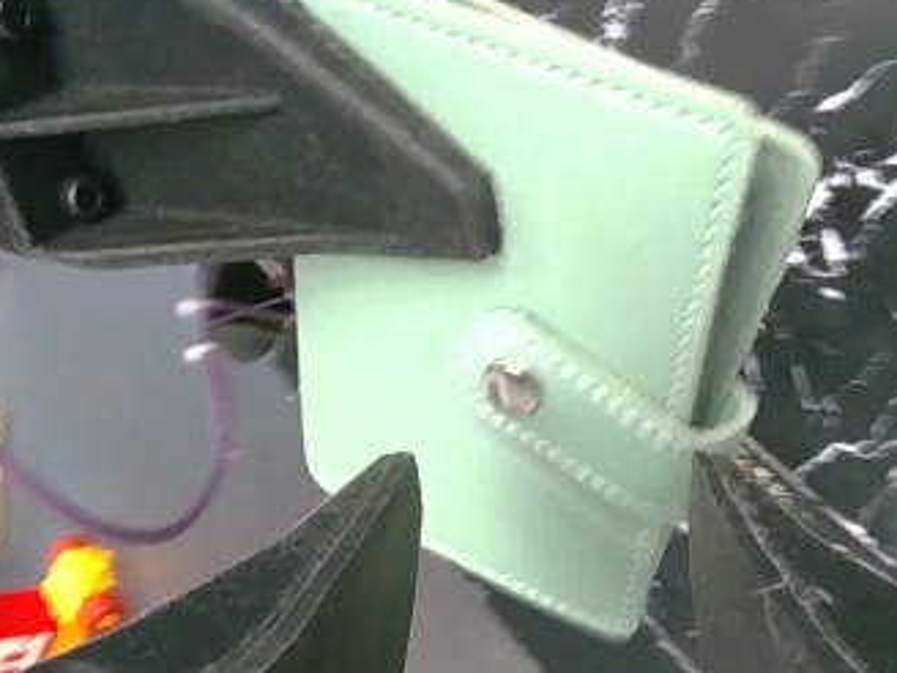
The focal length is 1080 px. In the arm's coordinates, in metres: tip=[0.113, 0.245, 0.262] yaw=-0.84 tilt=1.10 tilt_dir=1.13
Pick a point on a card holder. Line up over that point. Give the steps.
Card holder: at (556, 373)
Spot straight below the gripper: (625, 481)
Error right in the picture ≈ -0.004 m
Error up in the picture ≈ 0.016 m
Picture right, in the arm's axes = (cos(yaw), sin(yaw)) = (cos(-0.84), sin(-0.84)) = (0.667, -0.745)
Picture up, in the arm's axes = (-sin(yaw), cos(yaw)) = (0.745, 0.667)
Move = error right × picture right + error up × picture up = -0.004 × (0.667, -0.745) + 0.016 × (0.745, 0.667) = (0.009, 0.014) m
Target = tip + move = (0.113, 0.245) + (0.009, 0.014) = (0.122, 0.259) m
Length of the move = √(0.009² + 0.014²) = 0.017 m
Lined up to begin with (within 0.02 m)? 0.017 < 0.02, so yes
